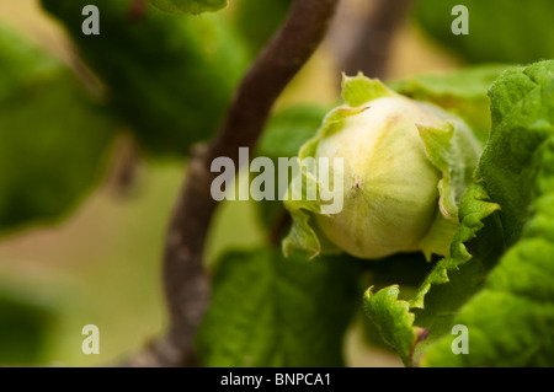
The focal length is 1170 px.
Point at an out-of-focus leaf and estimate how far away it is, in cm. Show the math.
Location: (278, 311)
Edge pixels: (201, 328), (358, 294)
Apparent size = √((358 - 201)² + (328 - 294)²) = 161 px
Real size ≈ 2.4 cm
Depth = focal length × real size / apparent size = 1170 × 2.4 / 161 = 17.4 cm
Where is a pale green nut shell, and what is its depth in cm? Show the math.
Location: (382, 177)
Edge pixels: (286, 253), (453, 116)
Apparent size = √((453 - 286)² + (253 - 116)²) = 216 px
Real size ≈ 2.7 cm
Depth = focal length × real size / apparent size = 1170 × 2.7 / 216 = 14.6 cm
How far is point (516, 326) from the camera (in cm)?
12.3
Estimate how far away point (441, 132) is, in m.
0.143
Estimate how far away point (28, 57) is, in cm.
20.7
